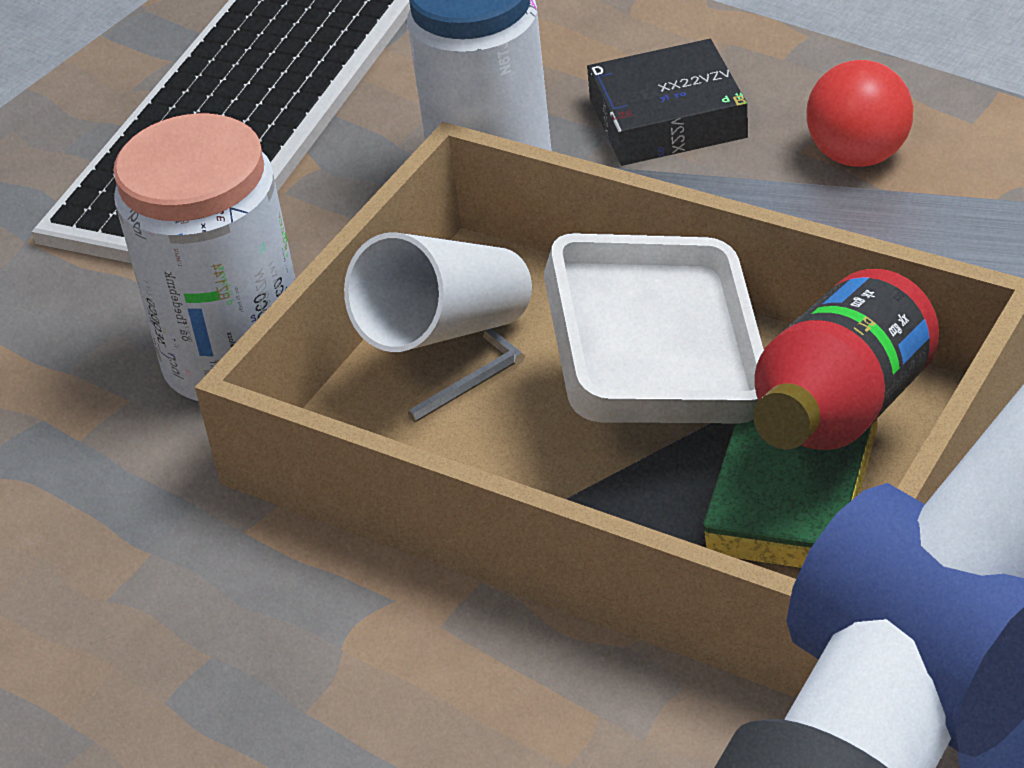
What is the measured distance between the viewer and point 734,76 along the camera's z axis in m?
1.469

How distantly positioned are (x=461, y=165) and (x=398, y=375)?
14.6 cm

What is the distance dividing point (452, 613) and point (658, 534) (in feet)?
0.446

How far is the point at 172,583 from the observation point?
1.177 m

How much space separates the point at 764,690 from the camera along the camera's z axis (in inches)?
42.74

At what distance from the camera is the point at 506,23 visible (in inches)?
50.80

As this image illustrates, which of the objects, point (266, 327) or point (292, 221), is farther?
point (292, 221)

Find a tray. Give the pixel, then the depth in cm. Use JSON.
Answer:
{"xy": [653, 328], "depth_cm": 119.9}

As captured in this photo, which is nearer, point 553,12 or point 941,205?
point 941,205

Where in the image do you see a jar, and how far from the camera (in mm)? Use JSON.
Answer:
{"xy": [201, 238], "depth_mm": 1186}

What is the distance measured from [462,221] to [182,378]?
8.44 inches

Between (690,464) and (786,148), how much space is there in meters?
0.303

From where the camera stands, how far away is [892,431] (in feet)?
3.952

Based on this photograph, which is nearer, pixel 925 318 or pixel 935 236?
pixel 925 318

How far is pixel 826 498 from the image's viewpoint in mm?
1131

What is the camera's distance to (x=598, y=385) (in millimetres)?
1165

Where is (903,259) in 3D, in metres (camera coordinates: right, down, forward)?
(0.216, -0.069, 1.200)

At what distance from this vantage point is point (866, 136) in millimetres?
1342

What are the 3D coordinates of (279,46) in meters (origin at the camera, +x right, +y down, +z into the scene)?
(-0.162, -0.235, 1.517)
